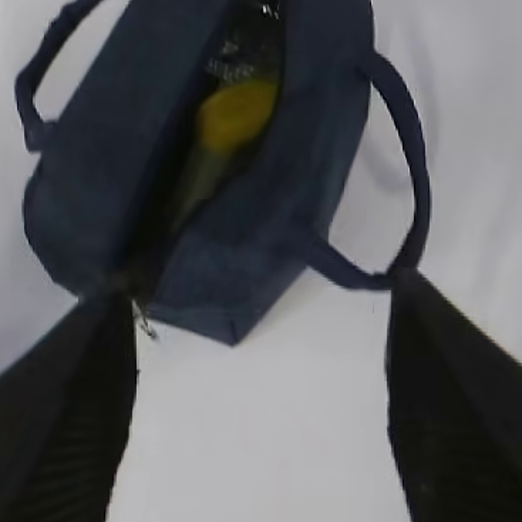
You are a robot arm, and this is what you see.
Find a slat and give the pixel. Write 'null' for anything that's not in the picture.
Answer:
null
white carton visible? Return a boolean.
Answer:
false
